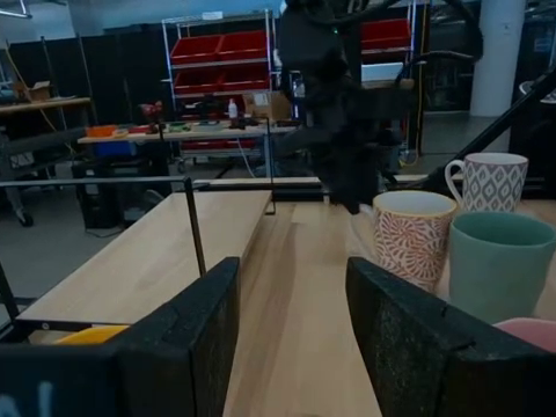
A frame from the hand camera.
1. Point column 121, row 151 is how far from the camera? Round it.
3.3 meters.
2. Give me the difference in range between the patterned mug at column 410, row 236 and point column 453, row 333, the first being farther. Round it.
0.3 meters.
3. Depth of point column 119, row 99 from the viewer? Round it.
4.1 meters.
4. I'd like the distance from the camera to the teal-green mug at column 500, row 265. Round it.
0.3 meters.
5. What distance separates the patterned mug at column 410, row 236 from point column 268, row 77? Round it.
3.5 meters.
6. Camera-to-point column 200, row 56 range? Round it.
3.7 meters.
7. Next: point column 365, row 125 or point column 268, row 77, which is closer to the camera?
Point column 365, row 125.
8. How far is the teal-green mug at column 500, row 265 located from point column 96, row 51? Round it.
4.6 meters.
